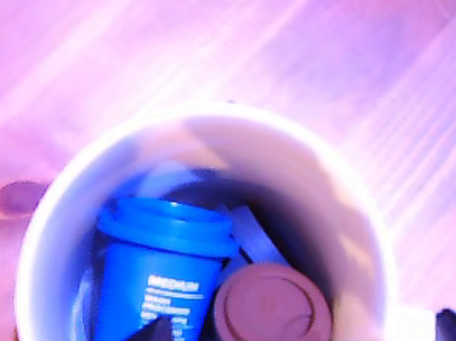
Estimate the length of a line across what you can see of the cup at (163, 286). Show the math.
Real size ≈ 2.8 cm
Opposite edges: (102, 266), (209, 301)
Apparent size = sqrt((209 - 102)^2 + (301 - 266)^2) = 113 px
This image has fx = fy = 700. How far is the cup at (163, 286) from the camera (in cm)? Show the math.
Depth = focal length * real size / apparent size = 700 * 2.8 / 113 = 17.3 cm
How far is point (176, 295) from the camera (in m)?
0.17
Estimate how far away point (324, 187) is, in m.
0.17
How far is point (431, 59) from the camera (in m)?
0.26
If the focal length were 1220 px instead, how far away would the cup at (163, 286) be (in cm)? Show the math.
Depth = focal length * real size / apparent size = 1220 * 2.8 / 113 = 30.2 cm
